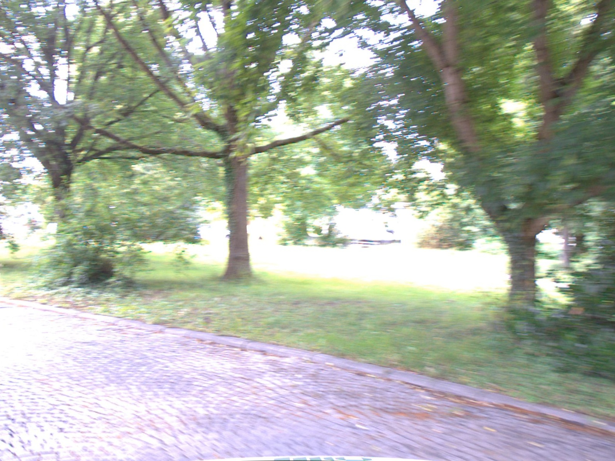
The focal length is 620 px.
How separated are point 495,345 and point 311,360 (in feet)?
6.86

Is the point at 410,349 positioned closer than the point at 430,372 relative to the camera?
No

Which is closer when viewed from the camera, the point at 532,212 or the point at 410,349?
the point at 532,212

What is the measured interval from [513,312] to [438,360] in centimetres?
157

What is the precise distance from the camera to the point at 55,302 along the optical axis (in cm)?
1103

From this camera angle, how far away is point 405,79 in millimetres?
7931

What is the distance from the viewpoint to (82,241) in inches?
503

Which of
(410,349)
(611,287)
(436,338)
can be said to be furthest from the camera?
(436,338)

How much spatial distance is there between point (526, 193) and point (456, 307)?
15.8ft

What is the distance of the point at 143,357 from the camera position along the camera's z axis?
7.00 m

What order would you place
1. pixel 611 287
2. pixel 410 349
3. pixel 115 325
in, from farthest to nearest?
pixel 115 325
pixel 410 349
pixel 611 287

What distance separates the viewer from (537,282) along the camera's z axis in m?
7.90

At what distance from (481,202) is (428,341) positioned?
1.65 m

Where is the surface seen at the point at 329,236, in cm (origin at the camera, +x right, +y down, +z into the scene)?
(160, 40, 4528)

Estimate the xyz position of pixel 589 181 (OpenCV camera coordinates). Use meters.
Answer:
(2.43, -0.41, 5.42)

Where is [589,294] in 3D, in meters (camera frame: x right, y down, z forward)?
(2.77, 0.60, 6.19)

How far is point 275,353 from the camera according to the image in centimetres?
721

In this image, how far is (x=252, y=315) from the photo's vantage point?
952cm

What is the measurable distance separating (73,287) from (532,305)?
8.73 metres

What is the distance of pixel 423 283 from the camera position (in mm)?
17241

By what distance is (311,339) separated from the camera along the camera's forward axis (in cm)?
759

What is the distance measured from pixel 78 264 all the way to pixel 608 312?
31.6 ft

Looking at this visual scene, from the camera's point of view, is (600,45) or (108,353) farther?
(108,353)
